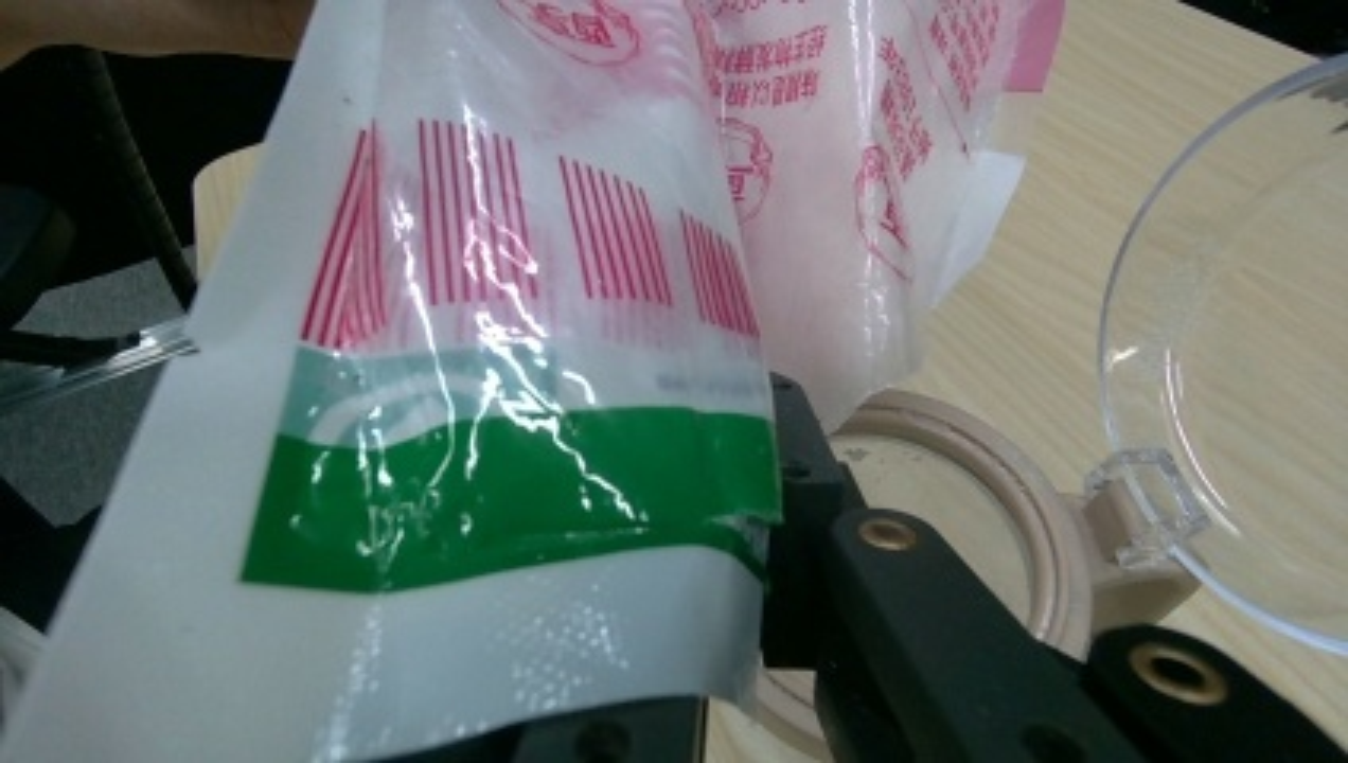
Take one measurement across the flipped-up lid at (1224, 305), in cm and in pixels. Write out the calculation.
Physical size ≈ 7.6 cm
Edges: (1224, 119), (1224, 592)
Apparent size = 592 − 119 = 473 px
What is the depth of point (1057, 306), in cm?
29.1
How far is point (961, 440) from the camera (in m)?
0.153
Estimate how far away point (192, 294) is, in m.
0.366
